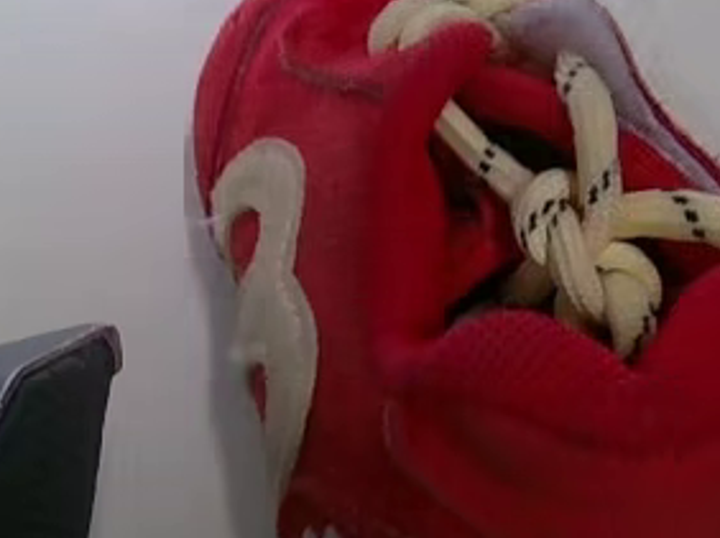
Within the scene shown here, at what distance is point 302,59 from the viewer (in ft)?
0.41

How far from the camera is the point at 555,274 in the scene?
0.306 feet

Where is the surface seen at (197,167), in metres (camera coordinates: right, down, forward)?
(-0.024, -0.015, 0.146)

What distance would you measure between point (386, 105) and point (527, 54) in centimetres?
1.9

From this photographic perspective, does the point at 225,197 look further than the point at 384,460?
Yes

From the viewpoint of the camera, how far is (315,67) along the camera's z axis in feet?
0.40

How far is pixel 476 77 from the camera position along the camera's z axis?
108mm

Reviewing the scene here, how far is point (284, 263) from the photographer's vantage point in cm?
10.7

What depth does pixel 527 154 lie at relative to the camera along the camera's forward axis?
107 mm

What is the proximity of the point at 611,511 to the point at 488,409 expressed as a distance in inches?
0.51

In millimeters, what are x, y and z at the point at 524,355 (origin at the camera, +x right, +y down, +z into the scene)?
(13, 7, 77)

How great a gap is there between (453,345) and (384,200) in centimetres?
2.3

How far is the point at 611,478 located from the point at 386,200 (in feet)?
0.12

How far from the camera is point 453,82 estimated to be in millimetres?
106

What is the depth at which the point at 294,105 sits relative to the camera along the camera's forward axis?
12.2 cm

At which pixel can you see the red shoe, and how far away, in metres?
[425,490], 0.082 metres
